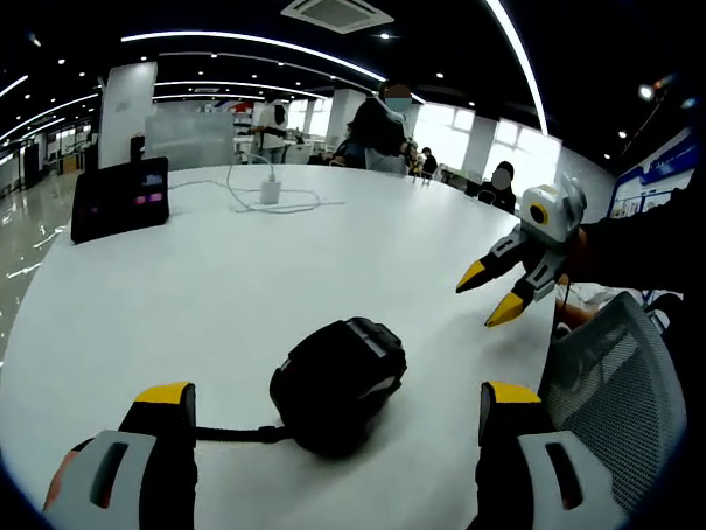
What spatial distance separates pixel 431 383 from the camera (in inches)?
8.32

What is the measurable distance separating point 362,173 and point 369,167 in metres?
0.263

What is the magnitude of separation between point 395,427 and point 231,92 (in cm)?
722.7

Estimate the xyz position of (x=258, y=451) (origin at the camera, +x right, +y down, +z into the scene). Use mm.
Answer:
(-64, 127, 124)

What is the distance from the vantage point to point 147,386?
13.1 centimetres

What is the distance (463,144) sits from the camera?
466.9 centimetres

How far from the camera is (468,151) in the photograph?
4.598 meters

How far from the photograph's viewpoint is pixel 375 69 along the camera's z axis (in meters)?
3.814

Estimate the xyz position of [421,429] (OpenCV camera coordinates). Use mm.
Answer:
(58, 135, 166)

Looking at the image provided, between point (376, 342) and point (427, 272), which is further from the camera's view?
point (427, 272)

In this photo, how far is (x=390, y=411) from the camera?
17.8cm

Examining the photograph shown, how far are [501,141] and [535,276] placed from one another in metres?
5.404

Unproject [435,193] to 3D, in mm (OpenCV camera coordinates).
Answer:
(462, -401, 1285)

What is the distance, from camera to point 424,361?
0.773 ft

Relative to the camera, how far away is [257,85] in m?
4.648

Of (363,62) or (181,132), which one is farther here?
(363,62)

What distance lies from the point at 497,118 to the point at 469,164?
1.278 m

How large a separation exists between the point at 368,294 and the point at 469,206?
1.143m

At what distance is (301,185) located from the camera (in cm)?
78.2

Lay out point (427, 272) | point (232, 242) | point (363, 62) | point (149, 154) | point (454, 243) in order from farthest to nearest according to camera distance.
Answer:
point (363, 62) > point (149, 154) > point (454, 243) > point (427, 272) > point (232, 242)

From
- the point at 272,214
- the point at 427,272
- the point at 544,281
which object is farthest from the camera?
the point at 272,214

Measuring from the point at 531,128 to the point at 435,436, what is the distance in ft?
18.042
